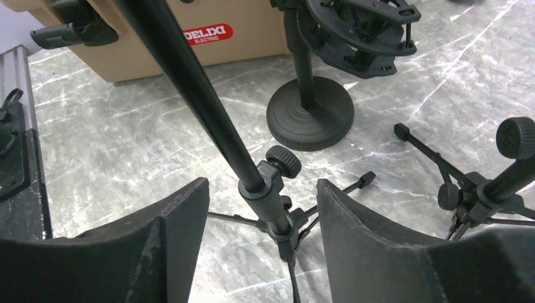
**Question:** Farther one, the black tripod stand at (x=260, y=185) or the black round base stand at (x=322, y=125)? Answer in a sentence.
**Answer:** The more distant is the black round base stand.

